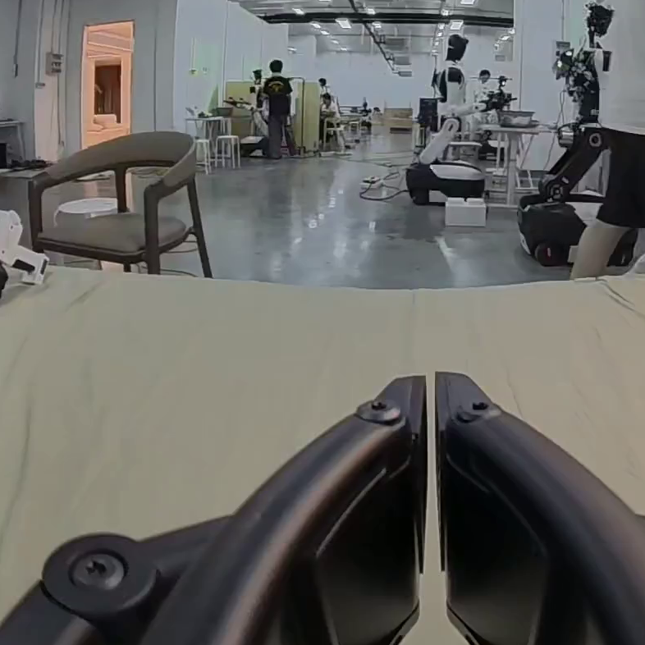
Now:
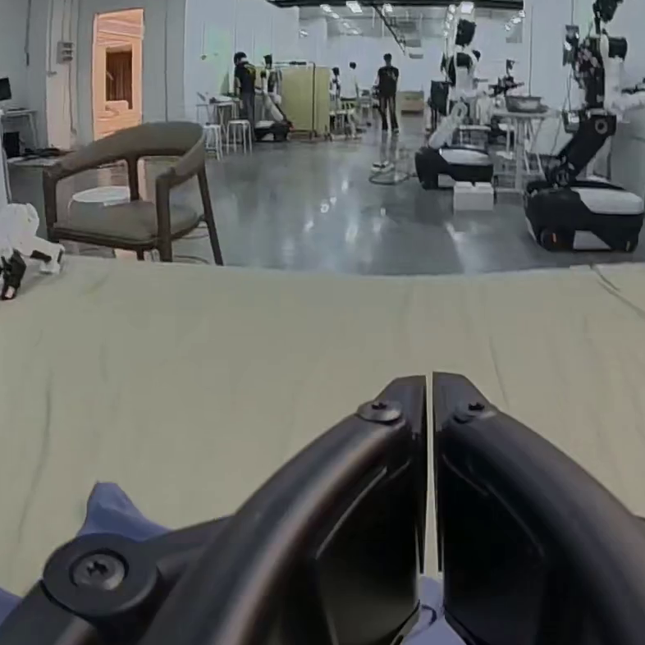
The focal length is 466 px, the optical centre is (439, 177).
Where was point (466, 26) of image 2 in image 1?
[458, 41]
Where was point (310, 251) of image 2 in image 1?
[298, 266]
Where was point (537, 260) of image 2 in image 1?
[534, 274]
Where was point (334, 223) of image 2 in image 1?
[322, 239]
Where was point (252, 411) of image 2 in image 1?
[249, 430]
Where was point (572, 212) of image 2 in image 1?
[567, 227]
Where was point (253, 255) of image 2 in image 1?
[242, 270]
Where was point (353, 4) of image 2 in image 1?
[342, 21]
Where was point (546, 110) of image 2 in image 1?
[537, 125]
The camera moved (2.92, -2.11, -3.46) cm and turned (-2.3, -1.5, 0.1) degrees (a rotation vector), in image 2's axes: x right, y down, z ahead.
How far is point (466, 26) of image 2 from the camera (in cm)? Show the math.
Same point in image 1: (458, 41)
Lens distortion: small
Without the rotation = (458, 41) rotated by (2.3, 1.5, -0.1) degrees = (470, 20)
Shift in y = 20 − 26 = -6 px, too small to triangulate
Depth ≈ 417.0 cm
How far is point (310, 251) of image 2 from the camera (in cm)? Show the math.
Same point in image 1: (298, 266)
Lens distortion: small
Without the rotation = (298, 266) rotated by (2.3, 1.5, -0.1) degrees = (312, 246)
Shift in y = 246 − 251 = -5 px, too small to triangulate
Depth ≈ 263.1 cm
